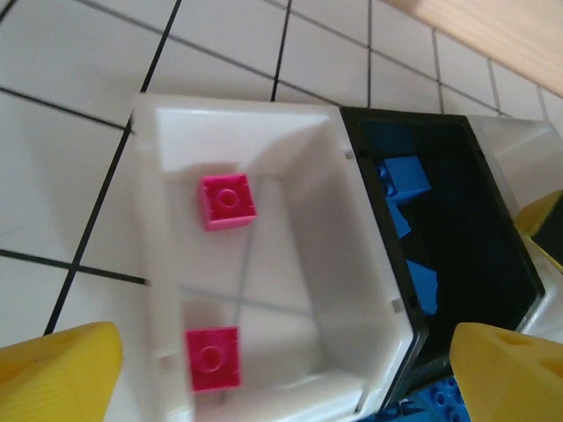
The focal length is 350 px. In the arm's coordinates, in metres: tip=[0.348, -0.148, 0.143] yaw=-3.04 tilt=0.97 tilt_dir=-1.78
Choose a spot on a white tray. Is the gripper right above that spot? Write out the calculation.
White tray: pixel (237, 114)
Spot straight below the gripper: (194, 357)
Gap right in the picture ≈ 0.001 m
Gap up in the picture ≈ 0.133 m
Picture right, in the arm's axes = (cos(yaw), sin(yaw)) = (cos(-3.04), sin(-3.04)) = (-0.995, -0.101)
Picture up, in the arm's axes = (-sin(yaw), cos(yaw)) = (0.101, -0.995)
Move = gap right · picture right + gap up · picture up = 0.001 · (-0.995, -0.101) + 0.133 · (0.101, -0.995) = (0.012, -0.132) m
Goal = tip + move = (0.348, -0.148) + (0.012, -0.132) = (0.360, -0.280) m
Length of the move = √(0.012² + (-0.132)²) = 0.133 m
Lined up (within 0.02 m)? 0.133 ≥ 0.02, so no
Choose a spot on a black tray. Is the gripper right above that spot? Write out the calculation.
Black tray: pixel (479, 211)
Spot straight below the gripper: (194, 357)
Gap right in the picture ≈ 0.186 m
Gap up in the picture ≈ 0.102 m
Picture right, in the arm's axes = (cos(yaw), sin(yaw)) = (cos(-3.04), sin(-3.04)) = (-0.995, -0.101)
Picture up, in the arm's axes = (-sin(yaw), cos(yaw)) = (0.101, -0.995)
Move = gap right · picture right + gap up · picture up = 0.186 · (-0.995, -0.101) + 0.102 · (0.101, -0.995) = (-0.175, -0.120) m
Goal = tip + move = (0.348, -0.148) + (-0.175, -0.120) = (0.173, -0.268) m
Length of the move = √((-0.175)² + (-0.120)²) = 0.212 m
Lined up (within 0.02 m)? 0.212 ≥ 0.02, so no
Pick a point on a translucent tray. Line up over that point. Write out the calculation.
Translucent tray: pixel (520, 145)
Spot straight below the gripper: (194, 357)
Gap right in the picture ≈ 0.286 m
Gap up in the picture ≈ 0.196 m
Picture right, in the arm's axes = (cos(yaw), sin(yaw)) = (cos(-3.04), sin(-3.04)) = (-0.995, -0.101)
Picture up, in the arm's axes = (-sin(yaw), cos(yaw)) = (0.101, -0.995)
Move = gap right · picture right + gap up · picture up = 0.286 · (-0.995, -0.101) + 0.196 · (0.101, -0.995) = (-0.265, -0.224) m
Goal = tip + move = (0.348, -0.148) + (-0.265, -0.224) = (0.083, -0.372) m
Length of the move = √((-0.265)² + (-0.224)²) = 0.347 m
Lined up to begin with (within 0.02 m)? 0.347 ≥ 0.02, so no
